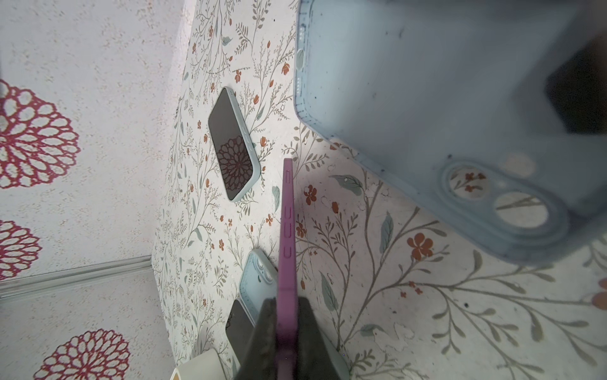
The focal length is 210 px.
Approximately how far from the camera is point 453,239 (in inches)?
4.77

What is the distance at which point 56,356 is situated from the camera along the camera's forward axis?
496mm

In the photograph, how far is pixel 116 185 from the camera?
55.2 centimetres

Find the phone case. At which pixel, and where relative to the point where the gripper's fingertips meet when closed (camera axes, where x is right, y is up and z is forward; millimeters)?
(427, 99), offset (85, 102, 35)

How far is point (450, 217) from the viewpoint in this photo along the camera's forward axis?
0.123 meters

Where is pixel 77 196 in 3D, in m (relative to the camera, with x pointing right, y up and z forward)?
(-0.514, -0.019, 0.518)

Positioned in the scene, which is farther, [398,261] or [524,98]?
[398,261]

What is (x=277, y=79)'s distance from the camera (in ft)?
0.769

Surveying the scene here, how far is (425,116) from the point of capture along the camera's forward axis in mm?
131

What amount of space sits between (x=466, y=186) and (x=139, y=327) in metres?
0.805

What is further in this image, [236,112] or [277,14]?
[236,112]

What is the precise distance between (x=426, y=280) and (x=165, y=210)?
60.4cm

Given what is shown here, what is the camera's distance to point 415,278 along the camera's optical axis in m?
0.135

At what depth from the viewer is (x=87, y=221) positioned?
1.844 feet

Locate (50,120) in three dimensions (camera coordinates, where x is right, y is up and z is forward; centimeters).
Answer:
(-47.3, 12.6, 42.2)

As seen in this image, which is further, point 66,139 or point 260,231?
point 66,139

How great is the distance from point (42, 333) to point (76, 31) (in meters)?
0.646

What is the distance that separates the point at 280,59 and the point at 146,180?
1.757 feet
